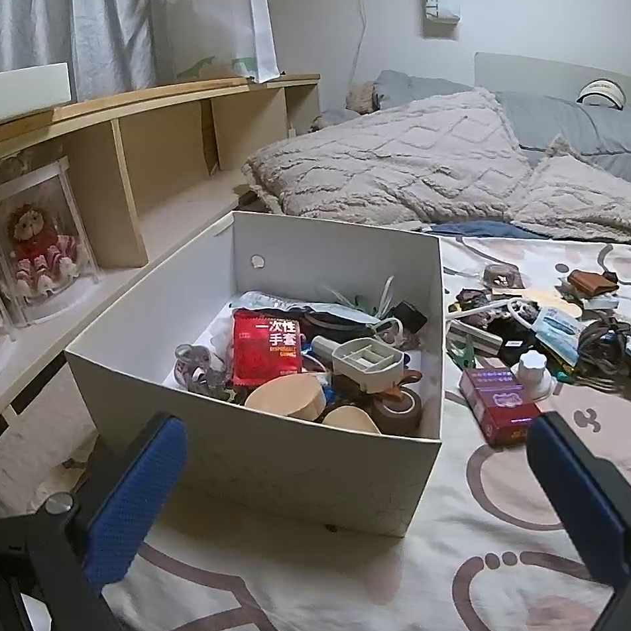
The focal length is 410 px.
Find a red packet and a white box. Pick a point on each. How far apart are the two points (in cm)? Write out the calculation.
Red packet: pixel (266, 346), depth: about 36.8 cm
White box: pixel (358, 481), depth: about 22.8 cm
Difference in the image plane: about 10.6 cm
Depth difference = 36.8 - 22.8 = 14.0 cm
Distance = sqrt(difference in the image plane^2 + depth difference^2) = sqrt(10.6^2 + 14.0^2) = 17.6 cm
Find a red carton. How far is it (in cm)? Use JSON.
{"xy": [502, 409], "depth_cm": 34.1}
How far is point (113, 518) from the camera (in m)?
0.07
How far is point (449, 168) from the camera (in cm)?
83.2
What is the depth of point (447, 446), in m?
0.33
